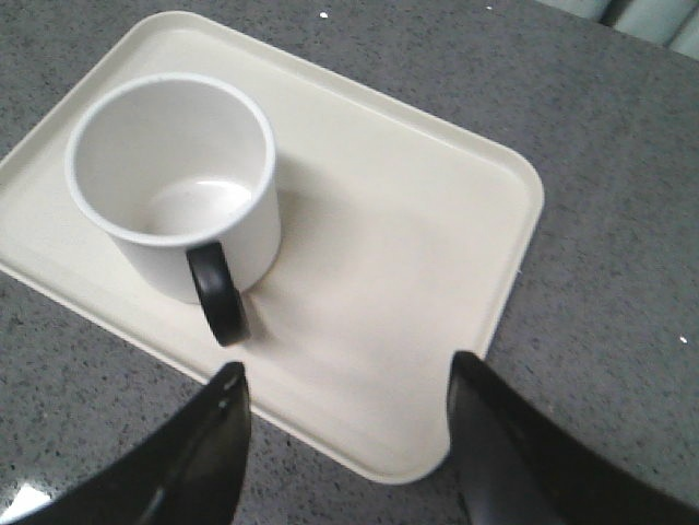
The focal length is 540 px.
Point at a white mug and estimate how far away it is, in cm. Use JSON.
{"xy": [170, 155], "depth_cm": 30.9}
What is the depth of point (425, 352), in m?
0.302
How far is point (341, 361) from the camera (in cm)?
29.8
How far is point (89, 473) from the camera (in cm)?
26.9
